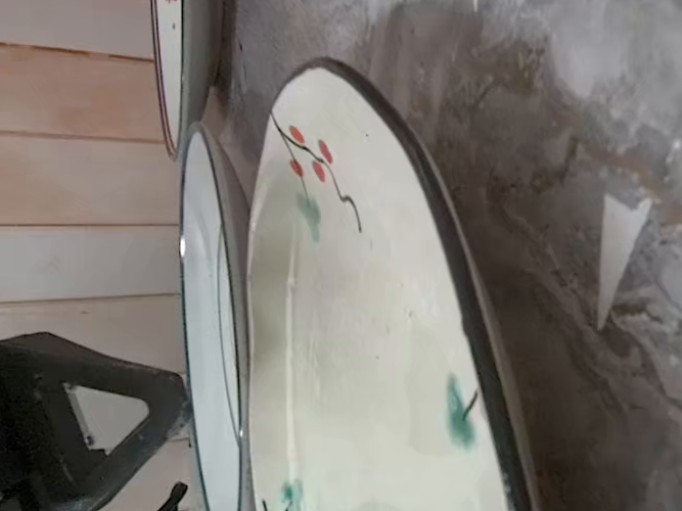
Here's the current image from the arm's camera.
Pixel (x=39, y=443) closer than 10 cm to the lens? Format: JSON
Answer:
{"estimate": false}
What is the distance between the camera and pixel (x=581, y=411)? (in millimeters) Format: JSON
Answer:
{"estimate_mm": 105}
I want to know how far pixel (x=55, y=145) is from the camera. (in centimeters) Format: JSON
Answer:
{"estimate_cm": 65.6}
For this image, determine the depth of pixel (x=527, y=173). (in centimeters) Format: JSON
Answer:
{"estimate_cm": 12.2}
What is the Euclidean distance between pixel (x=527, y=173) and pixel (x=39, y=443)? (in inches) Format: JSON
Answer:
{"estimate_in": 8.0}
